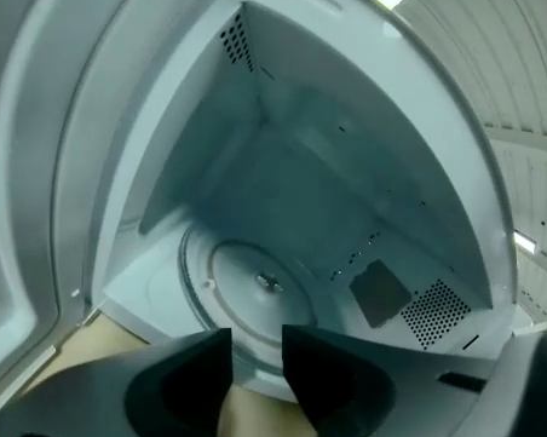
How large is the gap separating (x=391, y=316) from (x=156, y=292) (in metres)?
0.26

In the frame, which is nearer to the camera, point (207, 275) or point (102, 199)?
point (102, 199)

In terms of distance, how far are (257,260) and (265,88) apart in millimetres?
211

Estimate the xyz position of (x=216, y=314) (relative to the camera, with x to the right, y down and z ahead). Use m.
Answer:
(-0.049, 0.082, 0.139)

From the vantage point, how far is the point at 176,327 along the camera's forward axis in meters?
0.10

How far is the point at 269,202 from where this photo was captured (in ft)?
1.06

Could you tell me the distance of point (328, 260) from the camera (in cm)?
35.3

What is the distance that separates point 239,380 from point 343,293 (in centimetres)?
23.8

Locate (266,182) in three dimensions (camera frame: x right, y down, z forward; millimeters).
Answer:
(-11, -63, 315)

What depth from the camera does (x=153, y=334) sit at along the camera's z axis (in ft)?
0.29

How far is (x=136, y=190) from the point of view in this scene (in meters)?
0.08

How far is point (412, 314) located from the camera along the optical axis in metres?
0.17

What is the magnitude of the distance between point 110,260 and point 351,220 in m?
0.35

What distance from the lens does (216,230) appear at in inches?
9.78

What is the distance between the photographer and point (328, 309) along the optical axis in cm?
26.7

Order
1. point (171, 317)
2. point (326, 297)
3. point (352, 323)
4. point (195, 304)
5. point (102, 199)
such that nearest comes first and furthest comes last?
point (102, 199) < point (171, 317) < point (195, 304) < point (352, 323) < point (326, 297)

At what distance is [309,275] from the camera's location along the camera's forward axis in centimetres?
33.4

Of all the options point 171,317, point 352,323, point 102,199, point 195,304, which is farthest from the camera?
point 352,323

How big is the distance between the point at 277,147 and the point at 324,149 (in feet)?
0.26

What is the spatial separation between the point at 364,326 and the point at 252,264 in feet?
0.60

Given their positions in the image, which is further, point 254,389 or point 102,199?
point 254,389

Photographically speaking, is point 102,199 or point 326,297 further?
point 326,297

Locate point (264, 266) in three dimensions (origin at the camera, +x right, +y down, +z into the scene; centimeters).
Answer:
(-1.3, 7.1, 26.0)
